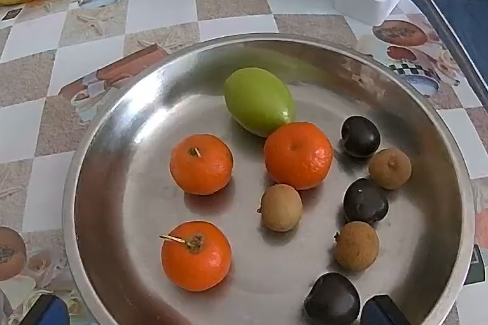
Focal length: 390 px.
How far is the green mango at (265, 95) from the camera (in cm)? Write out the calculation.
Real span ~ 4.0 cm
Opposite edges: (230, 115), (285, 84)
Apparent span = sqrt((285 - 230)**2 + (115 - 84)**2) = 63 px
Distance = focal length * real span / apparent span = 390 * 4.0 / 63 = 24.8 cm
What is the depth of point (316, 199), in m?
0.233
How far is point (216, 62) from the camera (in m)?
0.266
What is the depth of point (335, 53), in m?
0.251
